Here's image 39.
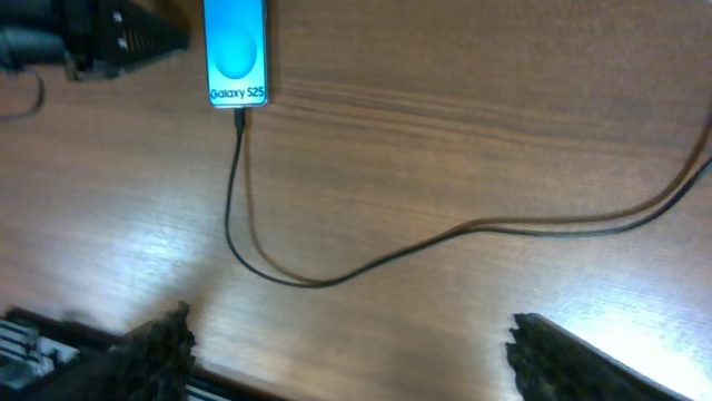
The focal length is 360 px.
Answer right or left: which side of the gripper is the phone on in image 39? left
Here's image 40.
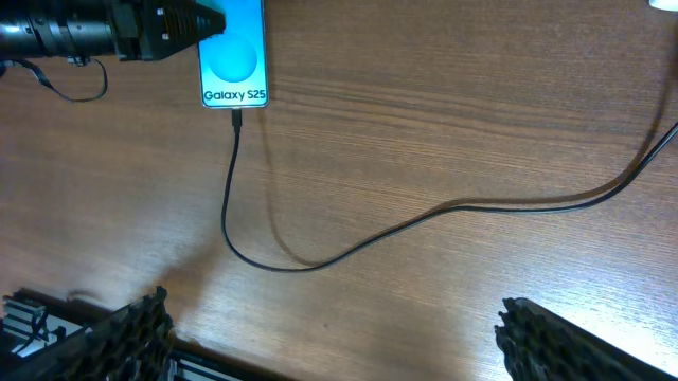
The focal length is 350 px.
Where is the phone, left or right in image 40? left
